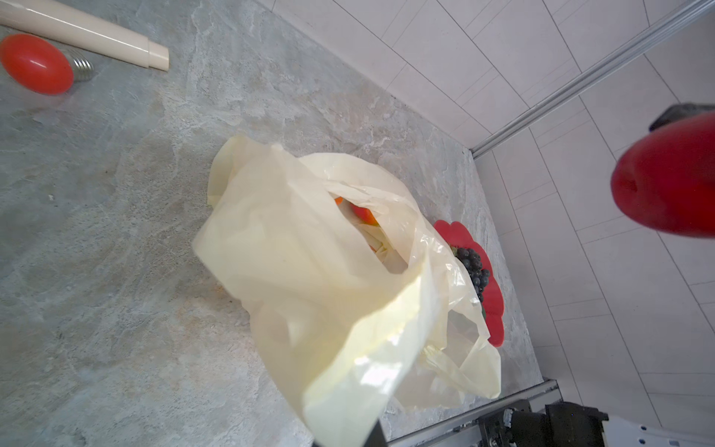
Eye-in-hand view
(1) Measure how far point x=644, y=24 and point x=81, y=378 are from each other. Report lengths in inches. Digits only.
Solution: 47.1
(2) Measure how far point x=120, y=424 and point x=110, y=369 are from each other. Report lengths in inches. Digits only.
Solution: 1.6
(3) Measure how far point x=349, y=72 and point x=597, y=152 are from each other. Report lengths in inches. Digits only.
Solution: 28.1
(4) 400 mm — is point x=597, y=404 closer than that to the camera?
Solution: no
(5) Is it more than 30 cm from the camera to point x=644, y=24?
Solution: yes
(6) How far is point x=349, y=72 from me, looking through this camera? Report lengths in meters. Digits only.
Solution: 0.577
